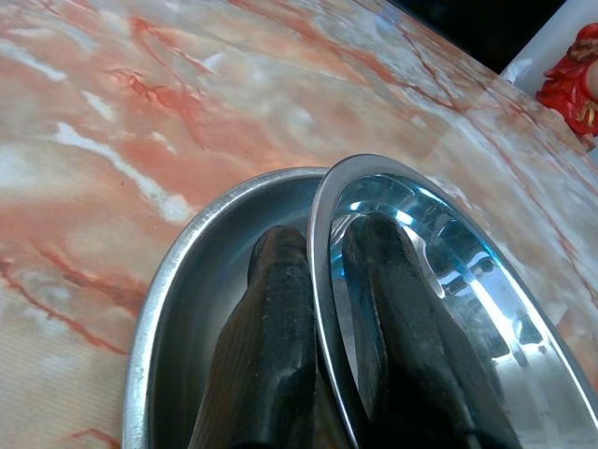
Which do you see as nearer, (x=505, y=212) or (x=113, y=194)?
(x=113, y=194)

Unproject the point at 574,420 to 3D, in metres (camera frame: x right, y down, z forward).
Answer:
(0.108, 0.079, 0.149)

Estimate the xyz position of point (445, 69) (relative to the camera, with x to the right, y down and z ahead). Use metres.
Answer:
(0.210, -0.223, 0.553)

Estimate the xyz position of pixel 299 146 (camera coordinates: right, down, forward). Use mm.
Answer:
(-2, -49, 248)

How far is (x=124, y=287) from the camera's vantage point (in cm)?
13.7

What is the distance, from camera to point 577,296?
297 millimetres

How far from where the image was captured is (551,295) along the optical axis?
278 mm

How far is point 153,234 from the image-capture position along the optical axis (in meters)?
0.157

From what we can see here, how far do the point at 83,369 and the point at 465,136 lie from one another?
0.406 m

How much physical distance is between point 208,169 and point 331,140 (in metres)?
0.105

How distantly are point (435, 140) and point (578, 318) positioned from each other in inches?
7.36

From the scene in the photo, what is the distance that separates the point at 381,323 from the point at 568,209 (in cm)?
45.2

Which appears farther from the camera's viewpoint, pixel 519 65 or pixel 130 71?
pixel 519 65

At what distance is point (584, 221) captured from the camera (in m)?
0.416

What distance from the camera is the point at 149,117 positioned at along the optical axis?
20.2 cm

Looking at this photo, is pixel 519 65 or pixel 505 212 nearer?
pixel 505 212

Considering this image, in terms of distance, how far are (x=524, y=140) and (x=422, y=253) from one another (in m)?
0.426

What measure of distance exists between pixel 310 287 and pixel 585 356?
0.865 feet

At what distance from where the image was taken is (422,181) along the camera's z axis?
0.521 ft

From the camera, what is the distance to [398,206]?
16.2 centimetres

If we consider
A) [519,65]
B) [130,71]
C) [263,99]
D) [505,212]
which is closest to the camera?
[130,71]

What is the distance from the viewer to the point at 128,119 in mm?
194

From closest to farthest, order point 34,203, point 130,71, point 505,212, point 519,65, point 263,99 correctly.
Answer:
1. point 34,203
2. point 130,71
3. point 263,99
4. point 505,212
5. point 519,65
